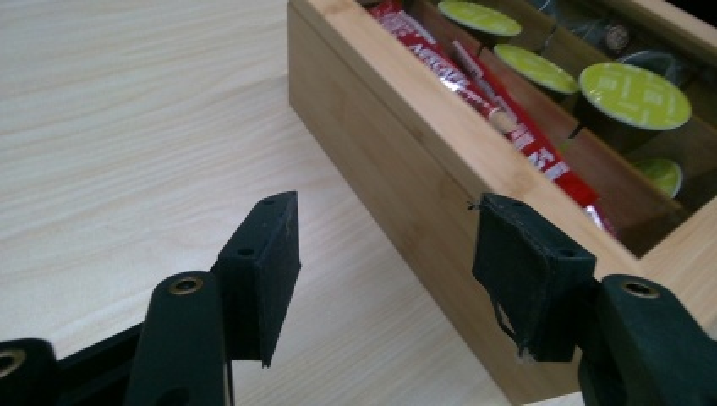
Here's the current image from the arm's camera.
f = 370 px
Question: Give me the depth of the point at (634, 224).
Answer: About 16.4cm.

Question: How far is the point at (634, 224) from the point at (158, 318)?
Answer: About 18.9cm.

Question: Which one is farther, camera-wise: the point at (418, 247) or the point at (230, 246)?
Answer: The point at (418, 247).

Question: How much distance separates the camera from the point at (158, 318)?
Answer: About 6.0cm.

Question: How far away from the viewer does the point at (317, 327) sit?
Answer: About 17.8cm.

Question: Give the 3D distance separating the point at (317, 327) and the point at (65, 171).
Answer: About 17.2cm.

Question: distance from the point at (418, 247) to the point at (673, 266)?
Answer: About 9.9cm.

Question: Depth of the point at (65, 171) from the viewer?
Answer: About 21.1cm.

